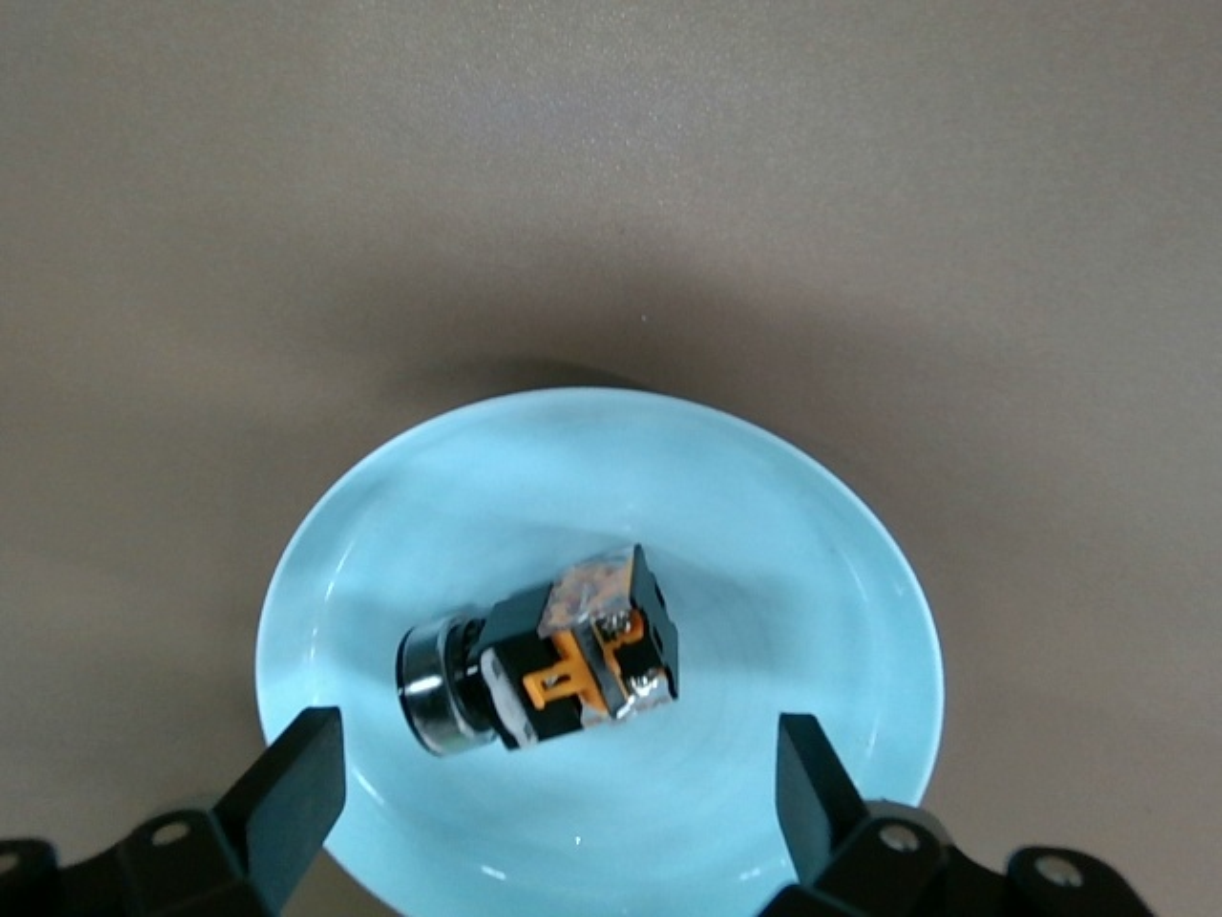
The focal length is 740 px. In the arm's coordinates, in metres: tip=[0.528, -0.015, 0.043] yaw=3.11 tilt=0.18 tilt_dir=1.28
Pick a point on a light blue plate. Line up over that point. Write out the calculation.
Light blue plate: at (642, 816)
Where the gripper would land: (571, 702)
Gap right in the picture ≈ 0.017 m
Gap up in the picture ≈ -0.064 m
Picture right, in the arm's axes = (cos(yaw), sin(yaw)) = (cos(3.11), sin(3.11)) = (-1.000, 0.032)
Picture up, in the arm's axes = (-sin(yaw), cos(yaw)) = (-0.032, -1.000)
Move = gap right * picture right + gap up * picture up = 0.017 * (-1.000, 0.032) + (-0.064) * (-0.032, -1.000) = (-0.015, 0.065) m
Target = tip + move = (0.528, -0.015) + (-0.015, 0.065) = (0.513, 0.050) m
Distance to move = sqrt((-0.015)^2 + 0.065^2) = 0.067 m
Already lined up (within 0.02 m)? 0.067 >= 0.02, so no
